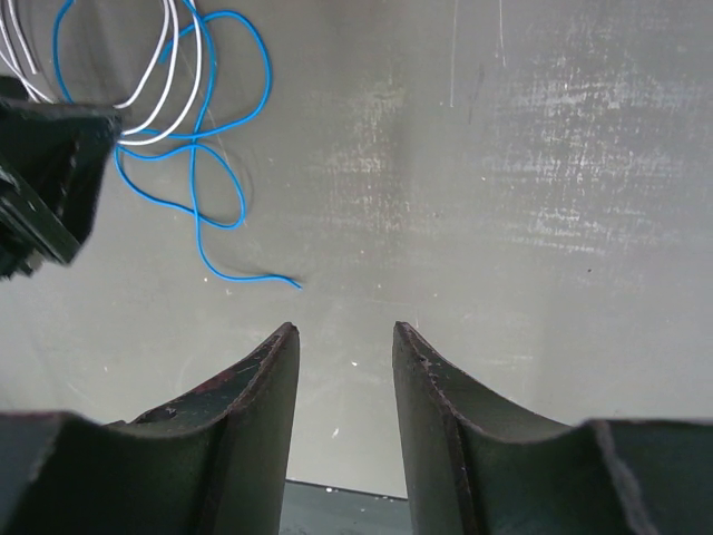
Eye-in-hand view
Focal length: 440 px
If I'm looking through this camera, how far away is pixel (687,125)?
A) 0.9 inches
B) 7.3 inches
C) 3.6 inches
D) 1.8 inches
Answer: B) 7.3 inches
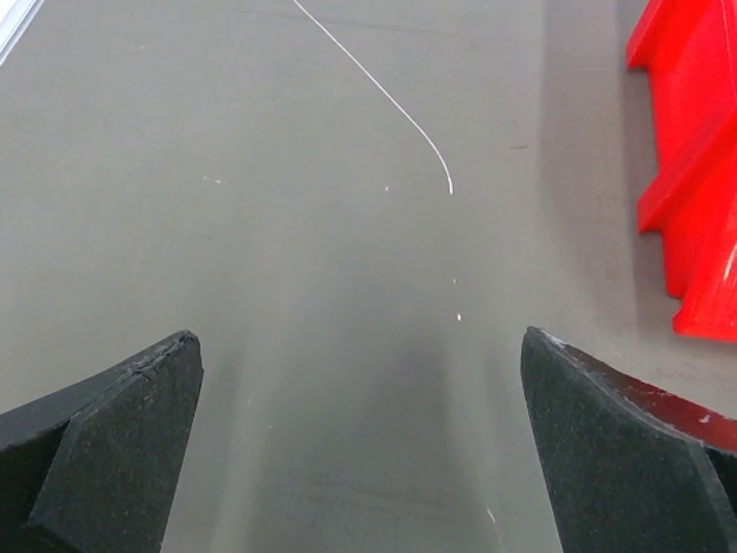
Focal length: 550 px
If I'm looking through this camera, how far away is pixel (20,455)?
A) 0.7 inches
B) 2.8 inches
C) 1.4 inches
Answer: B) 2.8 inches
